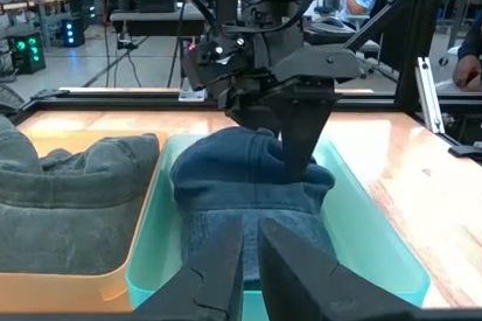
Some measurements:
Query: Robot, how far forward along the approach axis is the crown located at [244, 171] from your fingertips? A rough figure will do.
Result: 9 in more.
